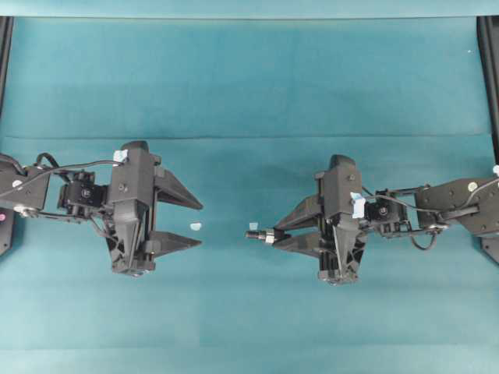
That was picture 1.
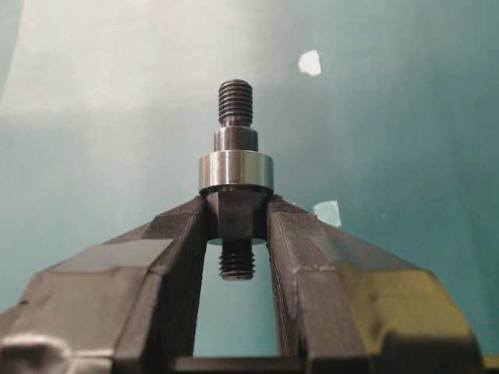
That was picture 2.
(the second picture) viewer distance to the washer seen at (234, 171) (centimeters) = 13.3
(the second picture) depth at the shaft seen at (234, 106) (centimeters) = 14.3
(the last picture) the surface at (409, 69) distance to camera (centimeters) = 25.8
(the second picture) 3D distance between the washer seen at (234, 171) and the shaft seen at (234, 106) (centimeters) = 2.1
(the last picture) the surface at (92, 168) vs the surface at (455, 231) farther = surface at (92, 168)
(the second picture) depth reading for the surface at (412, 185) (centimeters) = 23.3
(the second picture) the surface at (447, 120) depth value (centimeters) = 24.3
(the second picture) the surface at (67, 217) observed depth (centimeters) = 25.3
